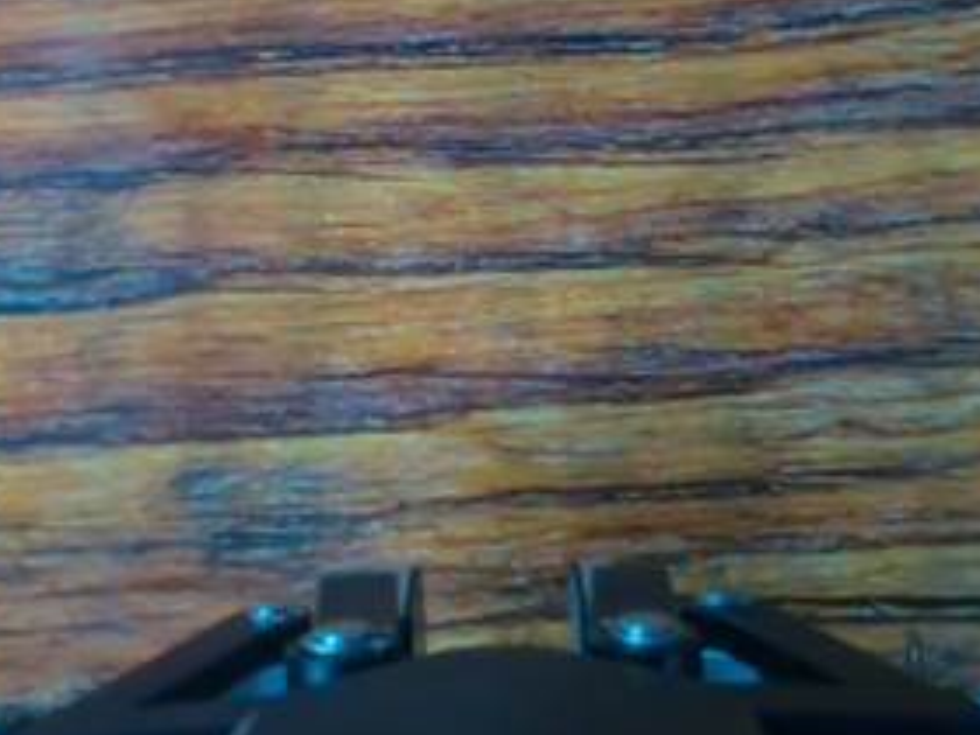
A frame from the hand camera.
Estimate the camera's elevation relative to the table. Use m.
0.302 m

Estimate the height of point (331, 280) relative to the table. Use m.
0.000 m

